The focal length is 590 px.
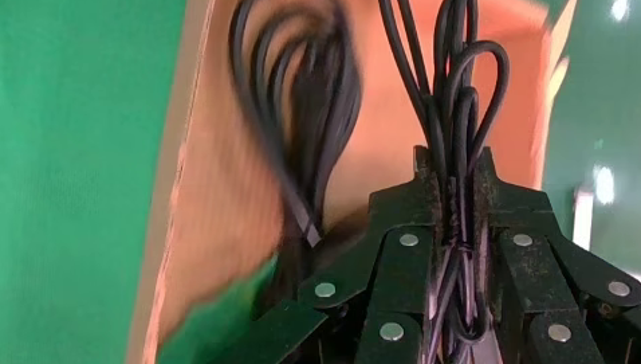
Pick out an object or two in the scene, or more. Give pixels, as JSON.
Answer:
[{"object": "power cord", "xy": [295, 90]}, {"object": "mouse", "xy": [449, 61]}]

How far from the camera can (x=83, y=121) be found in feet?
0.802

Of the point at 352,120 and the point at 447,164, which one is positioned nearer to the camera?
the point at 447,164

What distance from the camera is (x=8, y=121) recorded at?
0.759 feet

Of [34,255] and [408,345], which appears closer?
[408,345]

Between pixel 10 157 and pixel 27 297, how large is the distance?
51 mm

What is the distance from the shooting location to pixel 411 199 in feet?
0.424

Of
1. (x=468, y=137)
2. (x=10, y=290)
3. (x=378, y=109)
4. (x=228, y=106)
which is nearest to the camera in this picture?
(x=468, y=137)

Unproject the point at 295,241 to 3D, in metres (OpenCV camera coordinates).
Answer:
(-0.010, 0.027, 0.279)

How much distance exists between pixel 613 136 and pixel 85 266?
61.25 inches

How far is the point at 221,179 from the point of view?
268mm

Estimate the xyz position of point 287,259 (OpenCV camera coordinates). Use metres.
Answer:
(-0.014, 0.036, 0.280)

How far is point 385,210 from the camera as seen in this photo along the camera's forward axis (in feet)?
0.414

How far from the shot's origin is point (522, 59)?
0.330 meters

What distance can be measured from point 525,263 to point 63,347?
19.6cm

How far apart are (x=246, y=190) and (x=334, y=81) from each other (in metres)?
0.068

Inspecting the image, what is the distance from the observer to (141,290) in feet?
0.819

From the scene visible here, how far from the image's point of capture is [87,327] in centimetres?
24.5
